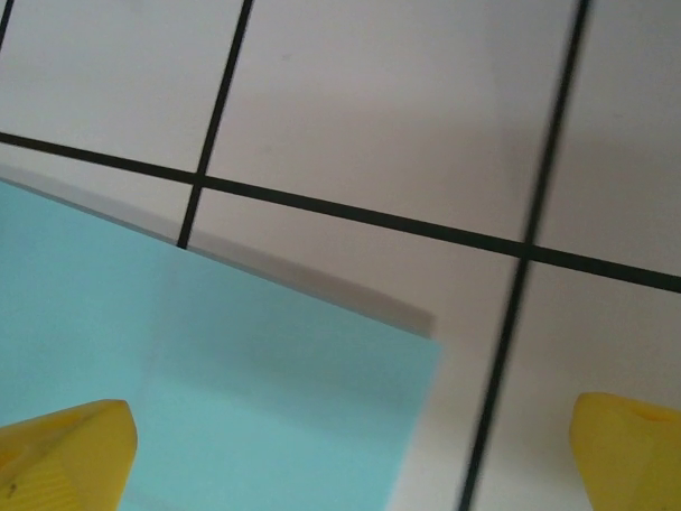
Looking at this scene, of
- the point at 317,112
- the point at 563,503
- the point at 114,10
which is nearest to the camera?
the point at 563,503

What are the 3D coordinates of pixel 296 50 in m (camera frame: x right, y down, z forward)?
(-0.014, -0.064, 0.137)

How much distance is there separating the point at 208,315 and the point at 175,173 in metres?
0.05

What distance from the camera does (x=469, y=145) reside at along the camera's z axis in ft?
0.40

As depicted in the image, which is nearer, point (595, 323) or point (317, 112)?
point (595, 323)

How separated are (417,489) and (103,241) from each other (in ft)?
0.41

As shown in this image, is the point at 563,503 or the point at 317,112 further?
the point at 317,112

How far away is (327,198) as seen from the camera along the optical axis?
13.0 centimetres

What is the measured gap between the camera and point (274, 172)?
135mm

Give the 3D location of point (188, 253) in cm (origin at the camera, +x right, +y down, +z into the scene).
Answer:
(-4.8, -0.1, 13.9)

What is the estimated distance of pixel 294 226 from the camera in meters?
0.13

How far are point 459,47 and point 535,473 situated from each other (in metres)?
0.12

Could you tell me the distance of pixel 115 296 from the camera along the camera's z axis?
0.14 meters

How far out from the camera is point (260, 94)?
139mm

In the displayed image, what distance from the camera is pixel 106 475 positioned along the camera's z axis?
0.277 ft

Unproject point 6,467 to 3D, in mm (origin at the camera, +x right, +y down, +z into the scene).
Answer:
(-50, 32, 66)

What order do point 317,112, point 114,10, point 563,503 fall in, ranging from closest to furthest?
point 563,503 → point 317,112 → point 114,10

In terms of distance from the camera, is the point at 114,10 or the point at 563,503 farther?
the point at 114,10

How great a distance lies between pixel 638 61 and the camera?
11.4 cm

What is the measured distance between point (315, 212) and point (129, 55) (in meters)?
0.09

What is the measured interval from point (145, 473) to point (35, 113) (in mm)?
131

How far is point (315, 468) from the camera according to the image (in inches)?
4.85

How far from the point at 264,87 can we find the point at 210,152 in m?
0.03
